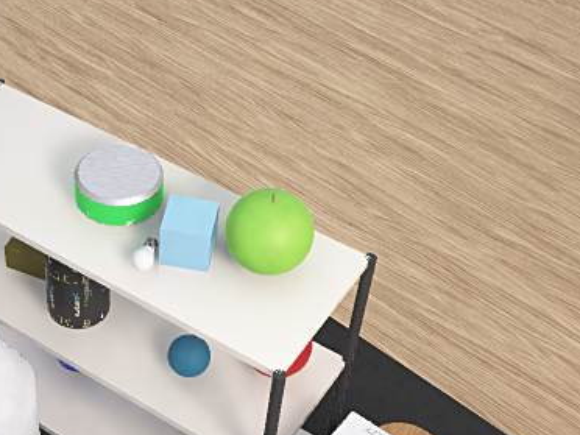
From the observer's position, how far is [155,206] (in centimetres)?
103.0

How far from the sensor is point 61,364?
1.265 m

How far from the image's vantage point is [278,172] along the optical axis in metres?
2.779

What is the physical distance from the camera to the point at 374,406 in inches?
50.96

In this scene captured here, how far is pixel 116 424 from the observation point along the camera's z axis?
122.2cm

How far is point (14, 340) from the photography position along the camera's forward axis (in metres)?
1.290

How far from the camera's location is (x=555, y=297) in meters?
2.571

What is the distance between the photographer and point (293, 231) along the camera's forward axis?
3.139 ft
